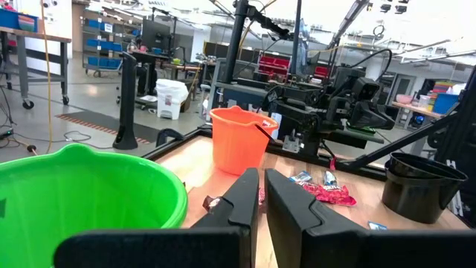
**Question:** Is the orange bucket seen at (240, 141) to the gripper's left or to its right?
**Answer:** left

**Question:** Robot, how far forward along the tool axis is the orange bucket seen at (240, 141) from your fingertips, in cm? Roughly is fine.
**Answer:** 40 cm

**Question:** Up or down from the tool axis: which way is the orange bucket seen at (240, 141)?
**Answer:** down

